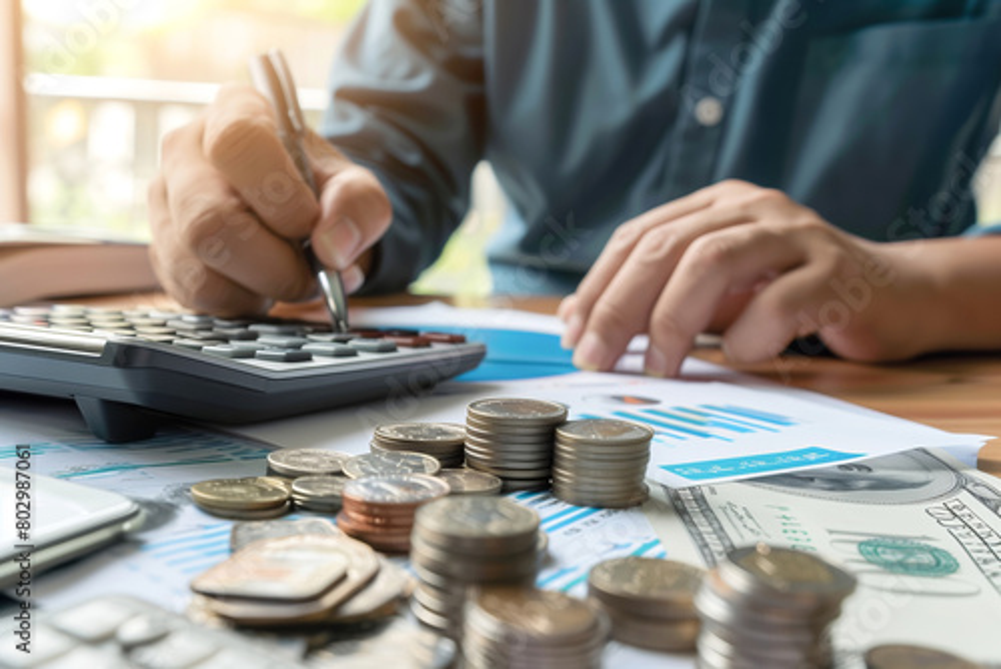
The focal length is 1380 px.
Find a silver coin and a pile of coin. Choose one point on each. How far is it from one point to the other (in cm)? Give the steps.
Silver coin: at (477, 523), depth ≈ 29.2 cm
Pile of coin: at (299, 579), depth ≈ 28.2 cm
Gap in the image plane ≈ 3.8 cm
Depth gap = 29.2 - 28.2 = 1.0 cm
Total distance = sqrt(gap in the image plane^2 + depth gap^2) = sqrt(3.8^2 + 1.0^2) = 3.9 cm
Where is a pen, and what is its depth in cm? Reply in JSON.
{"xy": [293, 143], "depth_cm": 54.5}
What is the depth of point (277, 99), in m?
0.552
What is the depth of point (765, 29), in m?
0.712
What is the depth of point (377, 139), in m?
0.757
